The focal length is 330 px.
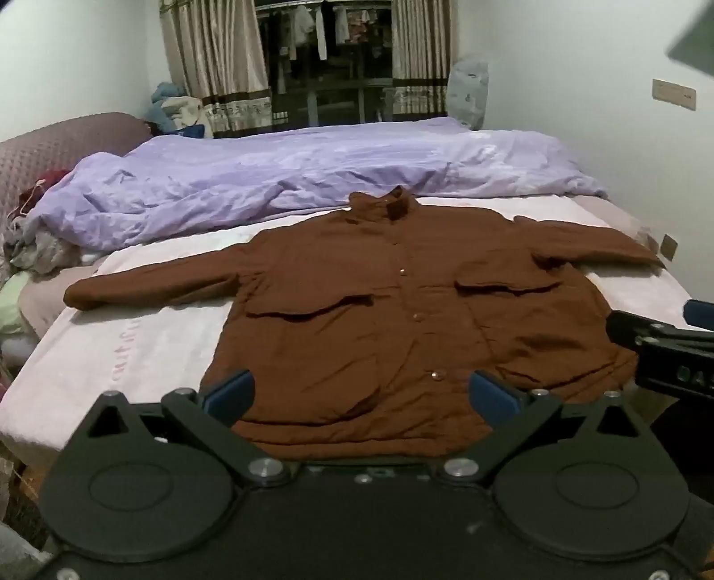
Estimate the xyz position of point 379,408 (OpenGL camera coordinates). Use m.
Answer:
(0.008, -0.068, -0.181)

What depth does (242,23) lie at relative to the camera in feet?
6.177

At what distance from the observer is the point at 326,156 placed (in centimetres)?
62.5

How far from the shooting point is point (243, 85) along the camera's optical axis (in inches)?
84.58

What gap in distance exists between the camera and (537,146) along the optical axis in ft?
2.120

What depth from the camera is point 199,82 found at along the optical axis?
6.786 feet

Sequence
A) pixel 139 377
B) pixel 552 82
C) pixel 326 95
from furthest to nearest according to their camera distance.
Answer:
pixel 326 95 > pixel 552 82 > pixel 139 377

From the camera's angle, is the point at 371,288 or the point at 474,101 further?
the point at 474,101

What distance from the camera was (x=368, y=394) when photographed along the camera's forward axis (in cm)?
18.6

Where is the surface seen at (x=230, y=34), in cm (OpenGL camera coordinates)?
(-105.9, 200.3, -189.1)

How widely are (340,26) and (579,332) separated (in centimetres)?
346.2

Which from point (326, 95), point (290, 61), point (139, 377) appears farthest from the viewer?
point (326, 95)

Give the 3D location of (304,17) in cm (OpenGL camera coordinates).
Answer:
(-57.6, 259.7, -235.6)

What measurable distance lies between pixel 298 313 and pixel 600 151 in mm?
1675

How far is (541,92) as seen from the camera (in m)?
1.535

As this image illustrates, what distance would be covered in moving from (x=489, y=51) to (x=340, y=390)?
2.759 metres

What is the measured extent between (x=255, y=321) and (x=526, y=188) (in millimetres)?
493

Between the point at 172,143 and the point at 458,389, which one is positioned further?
the point at 172,143

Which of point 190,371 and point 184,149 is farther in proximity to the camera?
point 184,149

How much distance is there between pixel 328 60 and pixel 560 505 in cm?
363.5

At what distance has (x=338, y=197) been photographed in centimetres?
51.4

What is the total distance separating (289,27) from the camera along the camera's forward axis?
7.893ft

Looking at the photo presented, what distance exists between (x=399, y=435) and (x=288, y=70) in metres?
3.609
